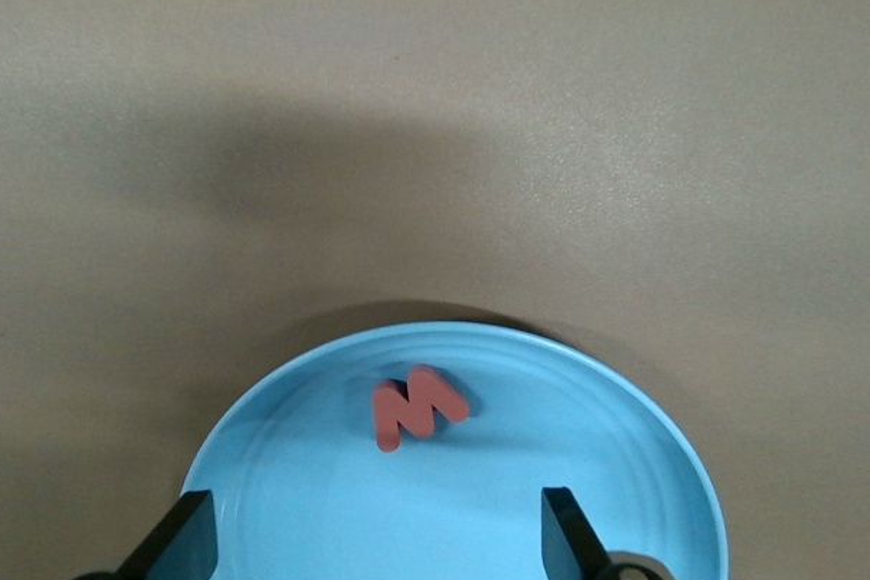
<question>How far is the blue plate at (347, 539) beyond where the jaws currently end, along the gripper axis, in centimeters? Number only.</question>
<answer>5.0</answer>
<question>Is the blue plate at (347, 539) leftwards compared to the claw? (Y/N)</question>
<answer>Y</answer>
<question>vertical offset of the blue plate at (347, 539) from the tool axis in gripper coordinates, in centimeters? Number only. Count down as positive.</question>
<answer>4.3</answer>
